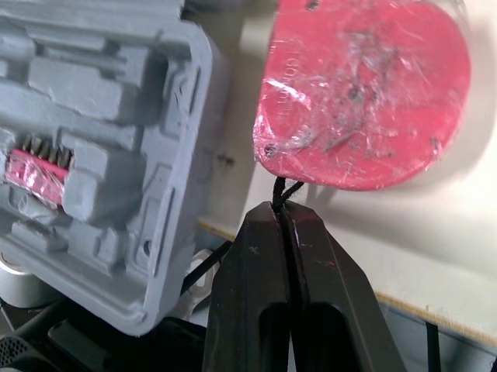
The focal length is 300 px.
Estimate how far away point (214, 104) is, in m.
0.108
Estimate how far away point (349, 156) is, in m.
0.086
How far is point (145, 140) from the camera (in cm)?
13.3
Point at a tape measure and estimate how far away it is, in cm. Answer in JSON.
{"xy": [366, 101], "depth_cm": 8.3}
